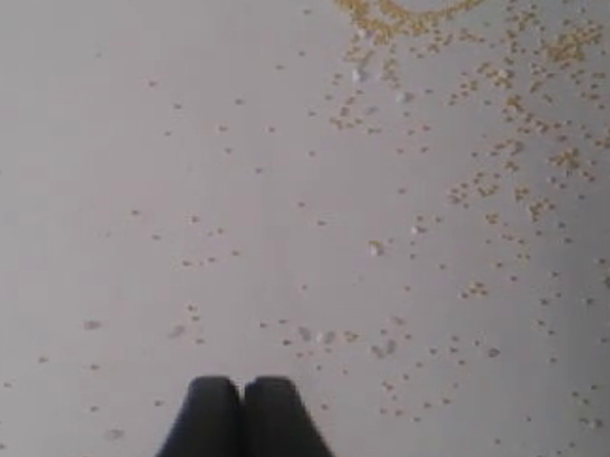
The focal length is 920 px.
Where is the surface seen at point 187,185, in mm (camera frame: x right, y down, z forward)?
(-39, -15, 308)

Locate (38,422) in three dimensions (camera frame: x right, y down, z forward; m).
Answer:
(-0.088, 0.064, 0.301)

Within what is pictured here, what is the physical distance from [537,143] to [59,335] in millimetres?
176

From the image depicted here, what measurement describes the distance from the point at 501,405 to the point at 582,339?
36 millimetres

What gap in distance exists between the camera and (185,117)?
307 millimetres

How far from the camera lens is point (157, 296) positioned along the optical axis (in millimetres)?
307

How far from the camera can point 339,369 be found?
319 millimetres

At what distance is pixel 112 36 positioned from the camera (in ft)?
0.991

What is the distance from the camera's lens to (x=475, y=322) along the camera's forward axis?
0.326 metres

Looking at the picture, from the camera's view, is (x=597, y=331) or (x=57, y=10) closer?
(x=57, y=10)

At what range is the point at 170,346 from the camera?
0.308 m

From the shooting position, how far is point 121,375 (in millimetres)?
306

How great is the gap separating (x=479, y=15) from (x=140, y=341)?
16.0cm

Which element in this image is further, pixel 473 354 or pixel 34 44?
pixel 473 354

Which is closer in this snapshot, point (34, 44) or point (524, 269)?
point (34, 44)

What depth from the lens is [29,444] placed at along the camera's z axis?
30.1 centimetres

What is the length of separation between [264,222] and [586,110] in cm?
11.9

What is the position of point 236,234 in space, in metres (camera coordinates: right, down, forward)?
(-0.023, 0.002, 0.311)

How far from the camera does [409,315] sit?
322 millimetres

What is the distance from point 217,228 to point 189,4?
0.076 meters

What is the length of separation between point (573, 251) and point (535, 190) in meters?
0.025
